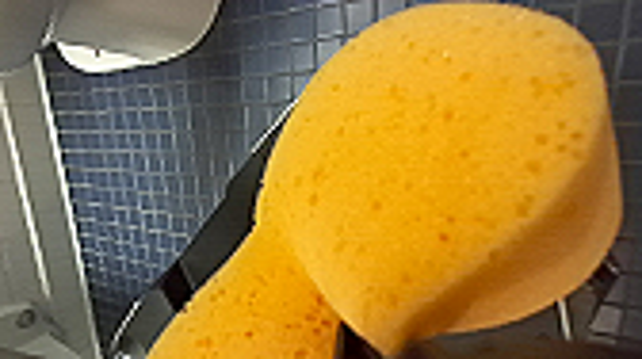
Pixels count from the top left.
1. Report the depth value at pixel [143, 63]. I need it in metres. A rough figure will do.
~0.76 metres
2. Report the depth value at pixel [215, 242]. I need it in metres. A rough figure will do.
~0.45 metres
3. Report the depth value at pixel [124, 40]. I need it in metres. A rough figure will do.
~0.60 metres
4. Report the depth value at pixel [89, 219]. I need it in metres. A rough figure will do.
~1.01 metres
5. Report the depth value at pixel [632, 311]. I need it in metres. A rough figure will do.
~0.46 metres
6. Report the depth value at pixel [223, 135]. I need it in metres. A rough figure will do.
~0.71 metres
7. Estimate the distance from the camera to pixel [617, 55]. I need it in metres. A rough figure will do.
~0.41 metres
